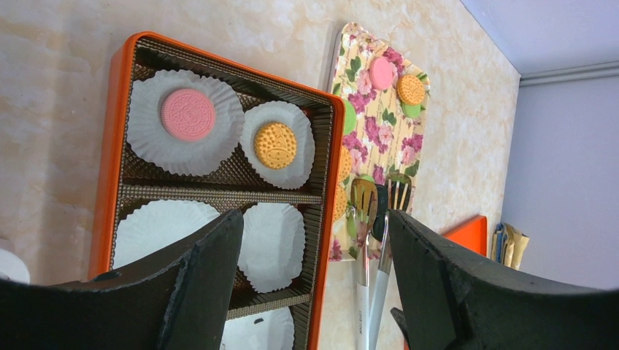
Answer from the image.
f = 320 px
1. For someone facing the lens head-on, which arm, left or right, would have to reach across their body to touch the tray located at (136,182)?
left
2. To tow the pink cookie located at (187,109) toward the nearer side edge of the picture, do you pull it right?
no
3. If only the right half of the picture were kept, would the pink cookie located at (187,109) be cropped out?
yes
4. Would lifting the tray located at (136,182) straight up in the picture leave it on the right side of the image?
no
